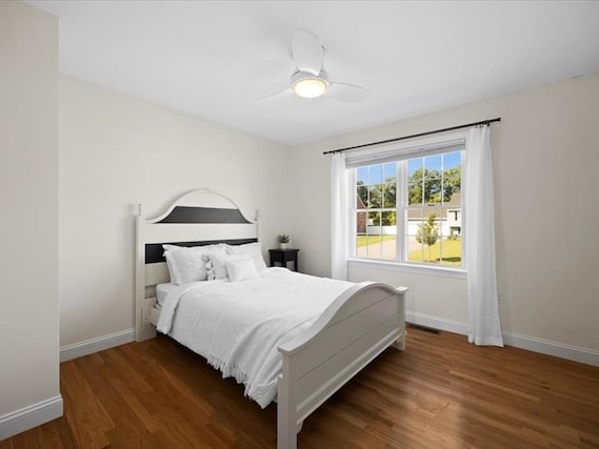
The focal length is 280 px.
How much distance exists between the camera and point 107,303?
273 centimetres

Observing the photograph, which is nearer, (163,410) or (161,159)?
(163,410)

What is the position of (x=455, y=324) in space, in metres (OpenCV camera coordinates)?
(1.79, 1.15, 3.19)

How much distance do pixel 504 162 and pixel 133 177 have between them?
12.7 ft

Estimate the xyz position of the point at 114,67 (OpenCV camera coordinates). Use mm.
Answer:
(-1607, -1360, 2371)

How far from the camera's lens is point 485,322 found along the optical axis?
2.89 metres

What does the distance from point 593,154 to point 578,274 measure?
109cm

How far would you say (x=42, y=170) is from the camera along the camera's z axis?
171cm

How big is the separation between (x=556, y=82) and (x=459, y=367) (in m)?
2.79

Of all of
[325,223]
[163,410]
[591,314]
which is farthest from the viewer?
[325,223]

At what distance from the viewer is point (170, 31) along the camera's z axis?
1.92 m

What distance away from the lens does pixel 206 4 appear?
5.53ft

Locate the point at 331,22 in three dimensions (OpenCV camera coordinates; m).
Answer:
(0.21, -1.35, 1.84)

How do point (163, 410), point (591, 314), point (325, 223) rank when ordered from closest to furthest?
point (163, 410) < point (591, 314) < point (325, 223)

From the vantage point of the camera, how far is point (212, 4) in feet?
5.53

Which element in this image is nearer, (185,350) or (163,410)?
(163,410)

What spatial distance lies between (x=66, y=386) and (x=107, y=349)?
0.61 metres

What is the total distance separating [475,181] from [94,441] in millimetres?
3772

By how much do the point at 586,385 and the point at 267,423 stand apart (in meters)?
2.48

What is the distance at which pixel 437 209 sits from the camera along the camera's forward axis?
3443mm

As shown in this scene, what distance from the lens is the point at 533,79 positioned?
2586 millimetres

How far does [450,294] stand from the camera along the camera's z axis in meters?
3.25

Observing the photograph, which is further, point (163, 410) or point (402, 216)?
point (402, 216)
